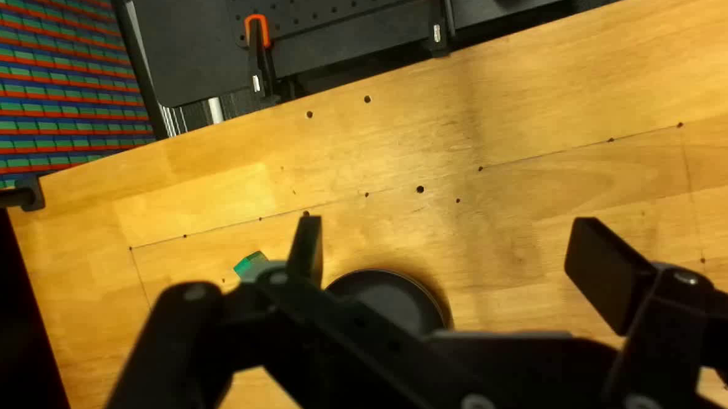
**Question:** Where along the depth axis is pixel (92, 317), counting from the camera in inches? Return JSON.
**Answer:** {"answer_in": 29.5}

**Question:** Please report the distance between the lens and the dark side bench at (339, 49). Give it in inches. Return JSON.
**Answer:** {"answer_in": 23.6}

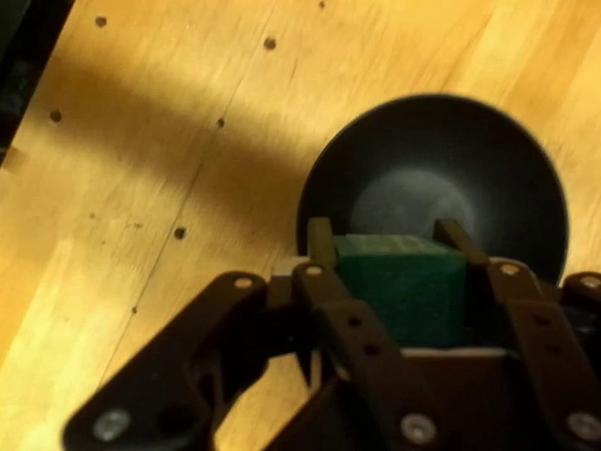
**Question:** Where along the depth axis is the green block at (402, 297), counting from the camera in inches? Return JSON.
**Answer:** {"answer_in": 5.4}

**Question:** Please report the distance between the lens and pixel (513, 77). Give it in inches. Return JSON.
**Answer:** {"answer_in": 14.3}

